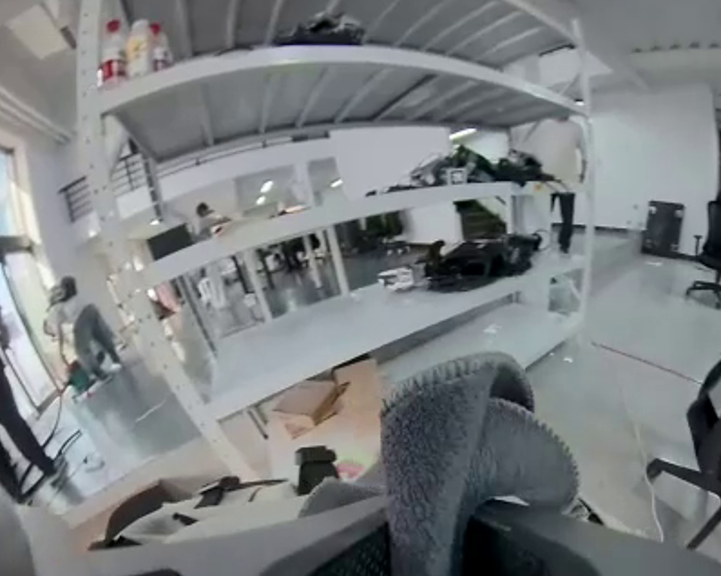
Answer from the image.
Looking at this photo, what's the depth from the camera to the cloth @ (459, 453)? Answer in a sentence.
The camera is separated from the cloth @ (459, 453) by 6.3 cm.
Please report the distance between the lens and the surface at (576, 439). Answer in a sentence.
The surface at (576, 439) appears at a camera distance of 78.6 cm.
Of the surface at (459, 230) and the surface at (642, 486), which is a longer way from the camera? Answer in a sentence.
Looking at the surface at (459, 230) and the surface at (642, 486), the one further back is the surface at (459, 230).
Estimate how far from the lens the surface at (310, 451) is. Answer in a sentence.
The surface at (310, 451) lies at roughly 20.8 cm from the camera.
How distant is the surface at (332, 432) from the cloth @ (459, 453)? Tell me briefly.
Straight-line distance, the cloth @ (459, 453) to the surface at (332, 432): 119.6 cm.
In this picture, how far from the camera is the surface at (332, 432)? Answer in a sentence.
The camera sees the surface at (332, 432) at a depth of 110.2 cm.
